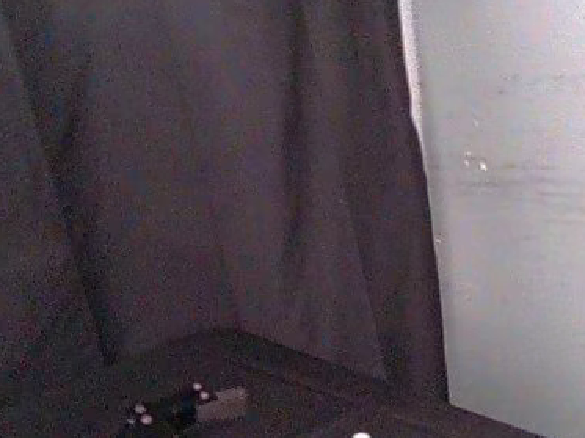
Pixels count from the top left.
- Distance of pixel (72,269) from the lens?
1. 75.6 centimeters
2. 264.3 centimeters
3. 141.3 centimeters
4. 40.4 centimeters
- 1. 75.6 centimeters
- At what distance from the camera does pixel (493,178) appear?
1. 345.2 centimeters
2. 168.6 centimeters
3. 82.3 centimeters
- 3. 82.3 centimeters
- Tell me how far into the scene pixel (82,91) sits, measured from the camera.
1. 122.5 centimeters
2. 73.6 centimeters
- 2. 73.6 centimeters
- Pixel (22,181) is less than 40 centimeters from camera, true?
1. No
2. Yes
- 1. No
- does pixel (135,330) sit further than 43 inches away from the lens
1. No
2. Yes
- 1. No
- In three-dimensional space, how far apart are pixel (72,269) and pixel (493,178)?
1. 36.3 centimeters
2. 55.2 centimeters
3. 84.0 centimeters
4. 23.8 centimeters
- 2. 55.2 centimeters
